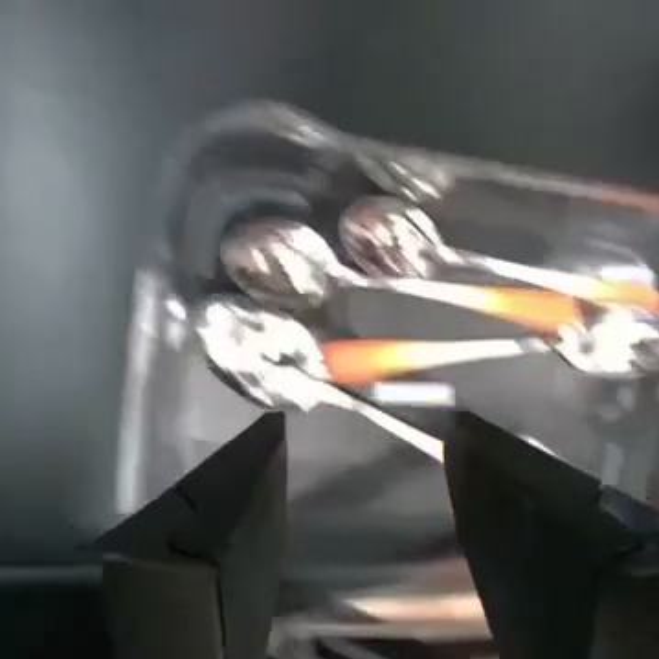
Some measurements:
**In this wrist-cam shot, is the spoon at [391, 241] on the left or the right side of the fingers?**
Right

